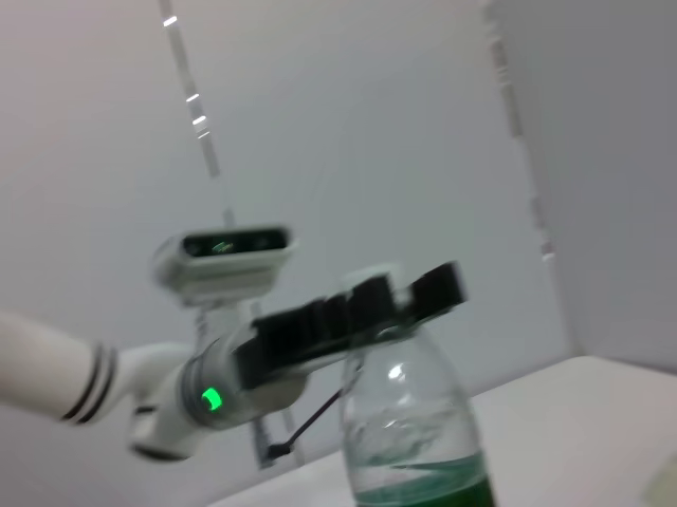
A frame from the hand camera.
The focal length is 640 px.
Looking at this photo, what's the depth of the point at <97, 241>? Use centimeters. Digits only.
73.3
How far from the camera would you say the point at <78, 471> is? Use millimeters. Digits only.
722
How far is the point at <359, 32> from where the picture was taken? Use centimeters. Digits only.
80.3
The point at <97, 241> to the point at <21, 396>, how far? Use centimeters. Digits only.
31.3
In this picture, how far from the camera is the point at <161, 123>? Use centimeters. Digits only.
74.5
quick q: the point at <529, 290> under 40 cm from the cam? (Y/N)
N
